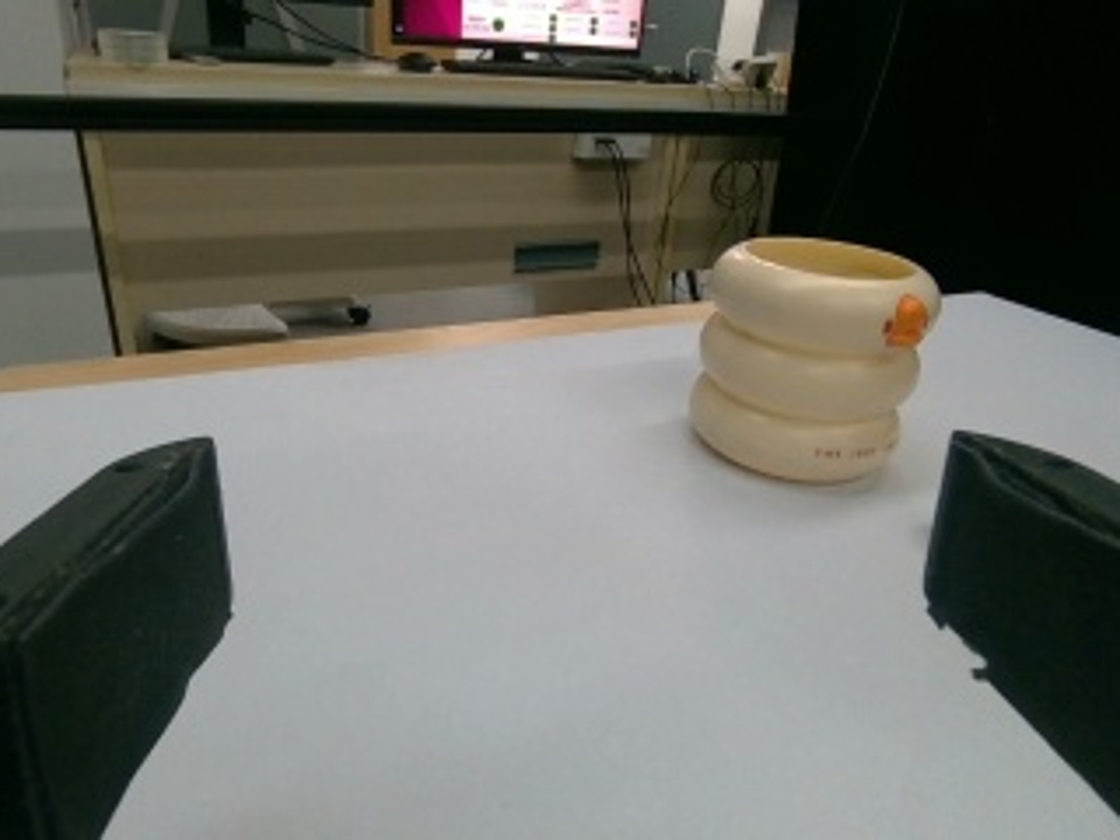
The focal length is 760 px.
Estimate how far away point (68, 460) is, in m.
0.348
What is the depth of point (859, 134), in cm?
140.6
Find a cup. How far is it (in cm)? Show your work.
Pixel: (810, 362)
Edges: (703, 342), (913, 378)
Apparent size = sqrt((913 - 703)^2 + (378 - 342)^2) = 213 px
Actual size ≈ 9.5 cm
Distance from the camera = focal length * actual size / apparent size = 760 * 9.5 / 213 = 33.9 cm
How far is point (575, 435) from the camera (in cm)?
40.1
